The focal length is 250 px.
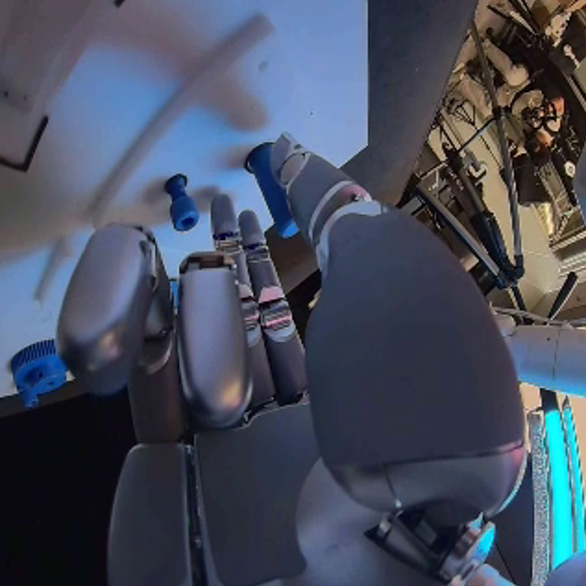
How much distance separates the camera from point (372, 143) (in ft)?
0.752

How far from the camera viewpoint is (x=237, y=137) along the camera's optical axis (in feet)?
0.378

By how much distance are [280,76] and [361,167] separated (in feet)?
0.643

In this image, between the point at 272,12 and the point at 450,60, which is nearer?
the point at 272,12

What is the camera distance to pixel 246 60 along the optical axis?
0.080 m

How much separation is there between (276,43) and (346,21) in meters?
0.042

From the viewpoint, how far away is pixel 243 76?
86mm

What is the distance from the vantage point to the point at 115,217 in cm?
10.8

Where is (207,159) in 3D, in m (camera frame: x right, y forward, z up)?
(-0.045, 0.116, 0.053)

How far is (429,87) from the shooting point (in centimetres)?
18.6

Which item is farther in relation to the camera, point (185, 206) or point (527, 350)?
point (527, 350)

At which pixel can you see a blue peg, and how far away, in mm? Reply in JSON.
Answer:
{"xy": [180, 200], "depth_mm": 112}

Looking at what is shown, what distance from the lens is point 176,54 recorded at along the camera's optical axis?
6.7 centimetres

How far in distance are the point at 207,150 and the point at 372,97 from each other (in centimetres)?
13.0

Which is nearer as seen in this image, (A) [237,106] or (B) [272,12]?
(B) [272,12]

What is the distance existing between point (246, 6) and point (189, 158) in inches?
2.42

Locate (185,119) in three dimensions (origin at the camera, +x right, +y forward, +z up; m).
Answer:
(-0.046, 0.089, 0.056)

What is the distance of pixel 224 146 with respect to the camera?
0.116m
